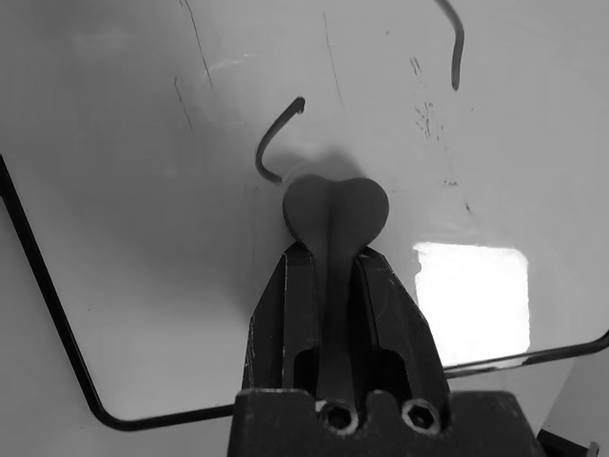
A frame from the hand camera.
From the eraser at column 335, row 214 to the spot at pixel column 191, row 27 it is 6.9 cm.
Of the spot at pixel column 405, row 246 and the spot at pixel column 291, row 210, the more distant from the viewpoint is the spot at pixel column 405, row 246.
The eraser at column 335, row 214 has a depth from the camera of 11.1 cm.
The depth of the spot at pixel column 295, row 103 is 11.9 cm.
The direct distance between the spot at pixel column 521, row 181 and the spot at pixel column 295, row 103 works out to 8.8 cm.
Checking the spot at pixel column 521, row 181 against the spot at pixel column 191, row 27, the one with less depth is the spot at pixel column 191, row 27.
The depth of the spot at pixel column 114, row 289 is 12.6 cm.
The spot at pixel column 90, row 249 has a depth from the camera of 12.2 cm.
